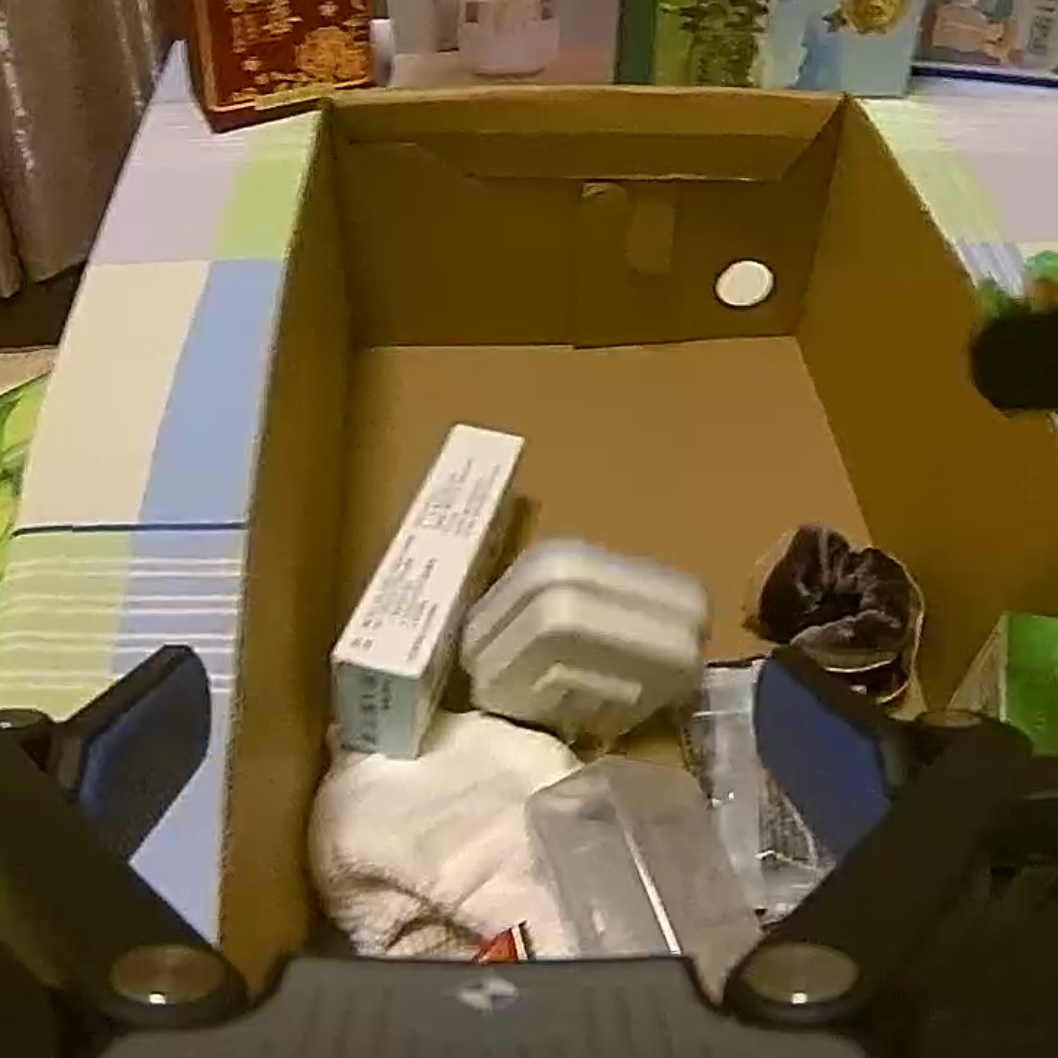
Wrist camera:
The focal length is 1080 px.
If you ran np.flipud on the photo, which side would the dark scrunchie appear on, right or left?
Right

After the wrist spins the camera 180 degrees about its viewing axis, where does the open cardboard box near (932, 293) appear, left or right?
Left

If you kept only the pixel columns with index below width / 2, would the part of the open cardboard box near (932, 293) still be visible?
No

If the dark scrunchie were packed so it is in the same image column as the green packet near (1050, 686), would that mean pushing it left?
No

